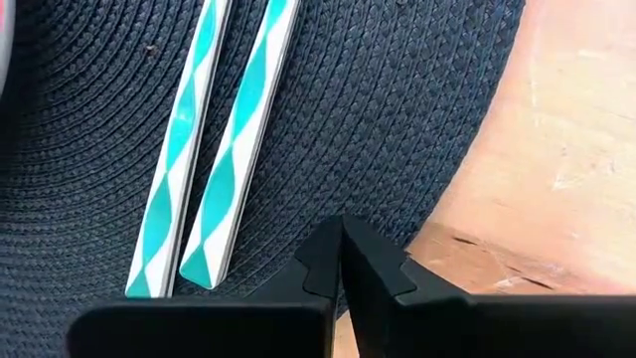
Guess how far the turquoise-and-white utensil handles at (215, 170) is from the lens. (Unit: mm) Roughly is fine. 113 mm
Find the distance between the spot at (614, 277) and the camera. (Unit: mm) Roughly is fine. 99 mm
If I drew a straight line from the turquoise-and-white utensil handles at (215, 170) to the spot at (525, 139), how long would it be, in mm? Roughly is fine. 102 mm
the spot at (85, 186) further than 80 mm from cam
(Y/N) Y
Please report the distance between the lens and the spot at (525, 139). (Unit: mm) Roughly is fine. 102 mm
